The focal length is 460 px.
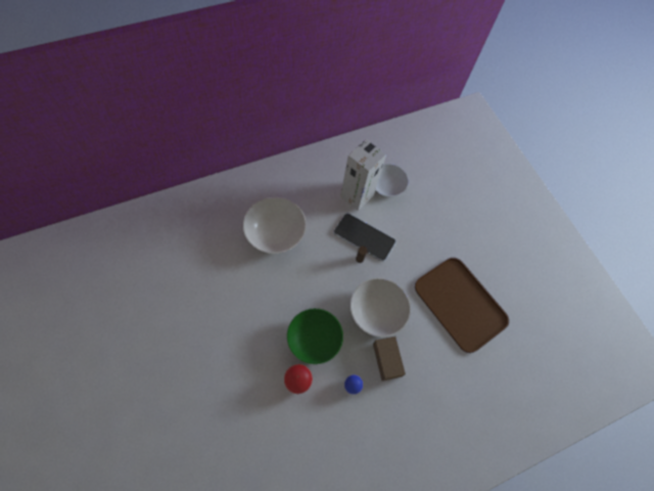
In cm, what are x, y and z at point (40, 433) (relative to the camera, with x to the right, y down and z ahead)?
(-61.0, 39.9, 98.6)

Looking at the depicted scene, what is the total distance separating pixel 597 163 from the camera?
220.3cm

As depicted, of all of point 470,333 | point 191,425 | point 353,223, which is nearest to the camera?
point 191,425

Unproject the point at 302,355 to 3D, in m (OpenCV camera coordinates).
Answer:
(-0.056, 0.256, 1.078)

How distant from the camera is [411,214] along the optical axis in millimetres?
1275

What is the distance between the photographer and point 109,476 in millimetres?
962

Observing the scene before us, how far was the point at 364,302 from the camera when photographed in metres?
1.154

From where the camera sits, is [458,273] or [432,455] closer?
[432,455]

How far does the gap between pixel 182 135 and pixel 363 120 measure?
0.579 metres

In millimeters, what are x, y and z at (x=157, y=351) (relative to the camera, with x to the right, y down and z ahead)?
(-392, 245, 1074)

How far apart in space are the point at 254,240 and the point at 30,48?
605 millimetres

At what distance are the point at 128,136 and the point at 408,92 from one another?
83.7 centimetres

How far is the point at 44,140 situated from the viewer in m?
1.042

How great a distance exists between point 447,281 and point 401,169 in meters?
0.342

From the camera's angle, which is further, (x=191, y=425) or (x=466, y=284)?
(x=466, y=284)

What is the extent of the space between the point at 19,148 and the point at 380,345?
92.5 centimetres

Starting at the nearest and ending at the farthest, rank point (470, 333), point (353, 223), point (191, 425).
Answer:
point (191, 425) → point (470, 333) → point (353, 223)

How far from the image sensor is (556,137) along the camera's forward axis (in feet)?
7.383

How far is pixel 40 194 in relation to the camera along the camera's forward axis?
1.184 meters

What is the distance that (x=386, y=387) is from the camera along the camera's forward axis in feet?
3.535

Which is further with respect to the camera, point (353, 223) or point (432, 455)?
point (353, 223)

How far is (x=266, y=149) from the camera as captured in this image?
4.635 feet

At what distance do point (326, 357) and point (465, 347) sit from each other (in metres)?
0.342
